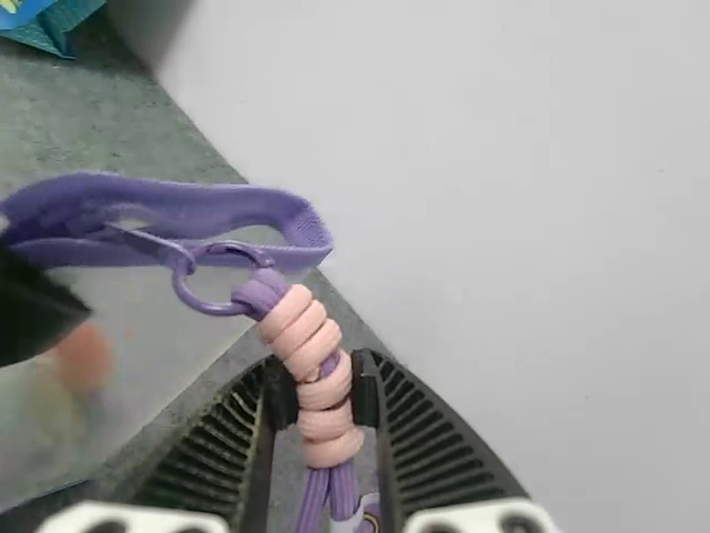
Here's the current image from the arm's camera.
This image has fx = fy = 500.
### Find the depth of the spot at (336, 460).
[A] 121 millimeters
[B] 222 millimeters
[A] 121 millimeters

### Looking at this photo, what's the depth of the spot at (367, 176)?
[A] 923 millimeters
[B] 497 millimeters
[B] 497 millimeters

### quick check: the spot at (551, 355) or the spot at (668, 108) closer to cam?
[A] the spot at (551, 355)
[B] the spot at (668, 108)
[B] the spot at (668, 108)

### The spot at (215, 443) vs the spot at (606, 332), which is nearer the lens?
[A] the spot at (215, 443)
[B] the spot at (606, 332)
[A] the spot at (215, 443)

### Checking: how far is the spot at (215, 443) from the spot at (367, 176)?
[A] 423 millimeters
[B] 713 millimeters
[A] 423 millimeters

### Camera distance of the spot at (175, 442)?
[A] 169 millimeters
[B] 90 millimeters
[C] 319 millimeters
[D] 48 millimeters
[B] 90 millimeters

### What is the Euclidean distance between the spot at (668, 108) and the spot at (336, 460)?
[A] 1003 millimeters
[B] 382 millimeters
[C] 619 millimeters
[B] 382 millimeters

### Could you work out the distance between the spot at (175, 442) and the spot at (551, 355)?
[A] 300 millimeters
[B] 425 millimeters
[B] 425 millimeters

